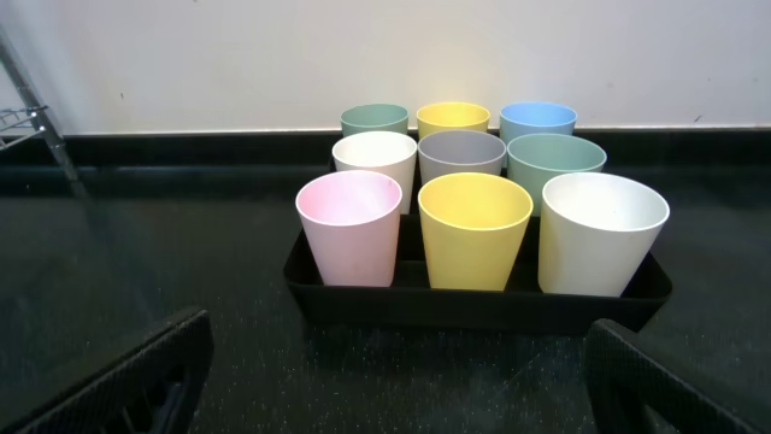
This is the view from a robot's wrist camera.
Need to know the nearer one: the yellow cup located at 475,204 or the black tray located at 521,309.
the black tray

Which one is farther, camera-wise: the pink cup located at 346,203 or the grey cup located at 455,151?
the grey cup

would the pink cup located at 346,203 be more than 10 centimetres across
Yes or no?
no

The yellow cup located at 475,204 width (cm)?
6.2 centimetres

